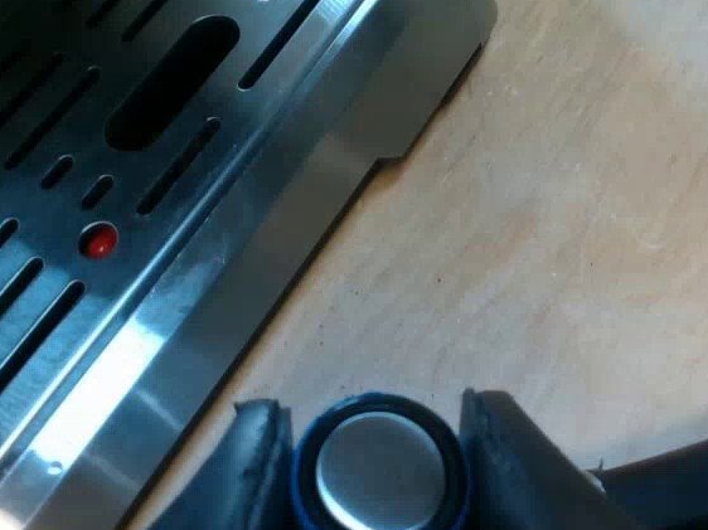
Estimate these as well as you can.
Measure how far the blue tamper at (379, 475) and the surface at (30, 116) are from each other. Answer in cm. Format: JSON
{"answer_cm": 14.3}
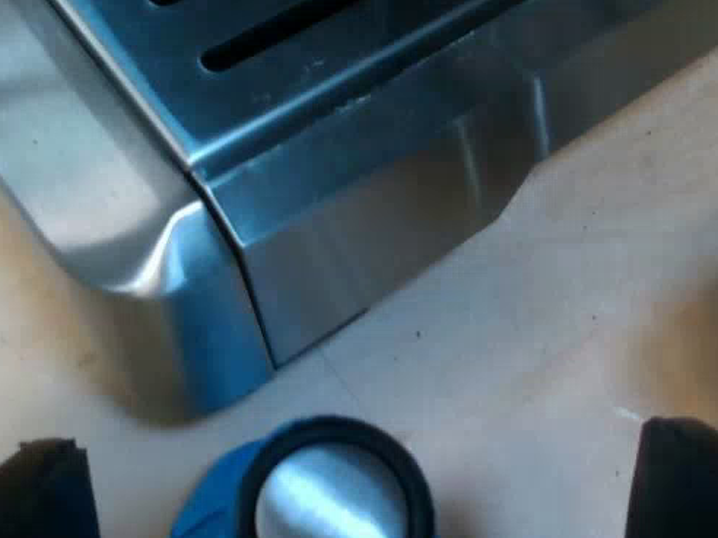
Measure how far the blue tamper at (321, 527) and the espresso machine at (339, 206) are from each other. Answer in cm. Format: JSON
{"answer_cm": 5.8}
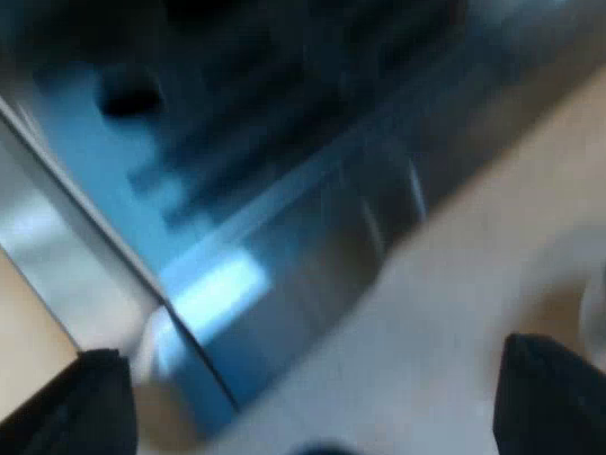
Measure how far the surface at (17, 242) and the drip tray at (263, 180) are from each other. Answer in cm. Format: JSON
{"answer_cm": 6.8}
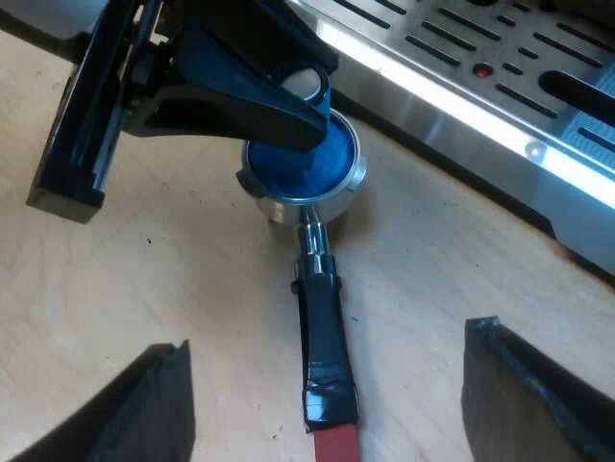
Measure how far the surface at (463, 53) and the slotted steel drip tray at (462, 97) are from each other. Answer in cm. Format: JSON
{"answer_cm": 3.3}
